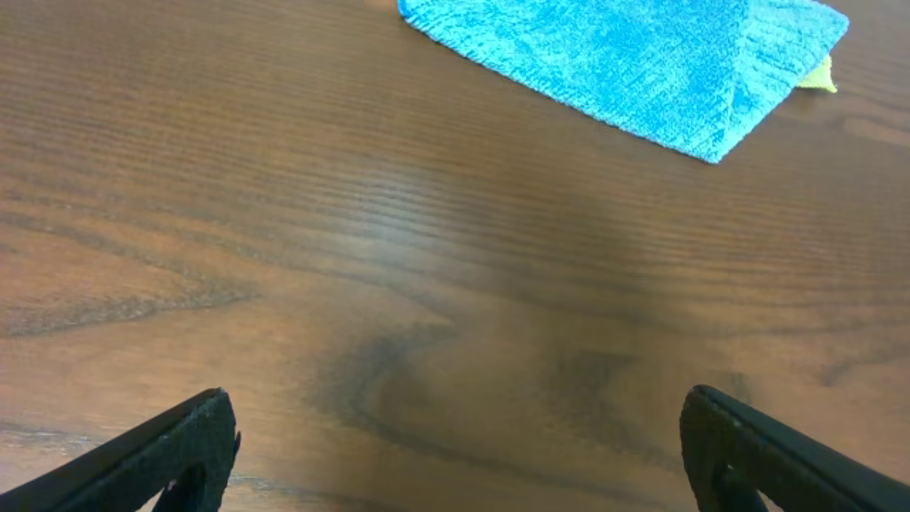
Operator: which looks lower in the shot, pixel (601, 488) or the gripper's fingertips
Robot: Pixel (601, 488).
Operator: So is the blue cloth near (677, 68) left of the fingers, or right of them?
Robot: Right.
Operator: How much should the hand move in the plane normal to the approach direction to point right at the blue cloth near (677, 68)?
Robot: 13.2 centimeters right, then 5.8 centimeters up.
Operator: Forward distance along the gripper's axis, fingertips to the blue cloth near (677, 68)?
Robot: 22.1 centimeters.
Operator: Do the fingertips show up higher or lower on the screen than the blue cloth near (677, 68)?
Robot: Lower.
